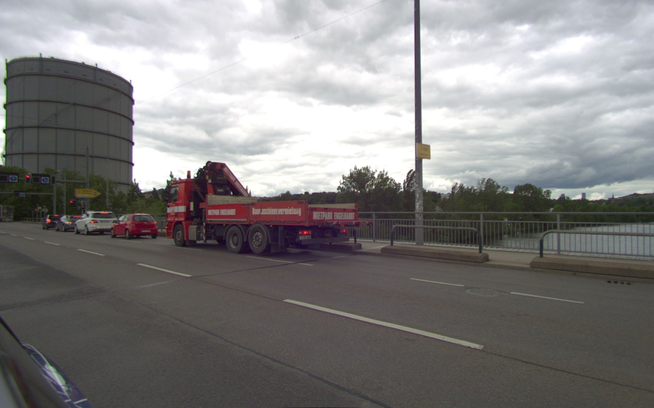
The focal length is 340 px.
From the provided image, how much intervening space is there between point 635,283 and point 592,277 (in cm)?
69

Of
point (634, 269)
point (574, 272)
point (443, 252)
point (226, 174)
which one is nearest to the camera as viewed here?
point (634, 269)

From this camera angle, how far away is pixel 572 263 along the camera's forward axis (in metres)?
8.03

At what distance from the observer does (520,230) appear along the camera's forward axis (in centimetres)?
1130

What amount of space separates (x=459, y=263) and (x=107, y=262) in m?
9.75

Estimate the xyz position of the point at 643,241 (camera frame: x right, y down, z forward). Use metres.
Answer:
(8.91, 1.05, 9.43)

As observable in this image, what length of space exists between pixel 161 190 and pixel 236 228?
45049 mm

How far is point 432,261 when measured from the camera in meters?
9.87

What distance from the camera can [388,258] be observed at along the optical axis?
414 inches

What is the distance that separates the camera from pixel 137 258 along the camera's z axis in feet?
33.8

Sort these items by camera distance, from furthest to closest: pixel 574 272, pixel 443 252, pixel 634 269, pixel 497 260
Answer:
pixel 443 252 > pixel 497 260 > pixel 574 272 > pixel 634 269

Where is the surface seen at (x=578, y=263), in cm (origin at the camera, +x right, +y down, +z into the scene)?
(599, 138, 793)

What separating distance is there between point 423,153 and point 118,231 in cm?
1836

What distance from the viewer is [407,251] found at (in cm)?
1084

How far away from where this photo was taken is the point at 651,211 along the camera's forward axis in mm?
9274

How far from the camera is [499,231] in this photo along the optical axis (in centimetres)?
1170

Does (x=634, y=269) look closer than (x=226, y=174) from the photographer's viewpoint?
Yes

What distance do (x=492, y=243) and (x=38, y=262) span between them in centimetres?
1433

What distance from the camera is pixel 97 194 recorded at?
4557 cm

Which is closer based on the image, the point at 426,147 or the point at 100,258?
the point at 100,258

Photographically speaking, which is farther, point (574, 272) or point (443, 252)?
point (443, 252)

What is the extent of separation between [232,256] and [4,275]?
17.7ft

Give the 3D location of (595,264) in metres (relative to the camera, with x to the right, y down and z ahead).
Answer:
(6.21, 1.35, 7.70)
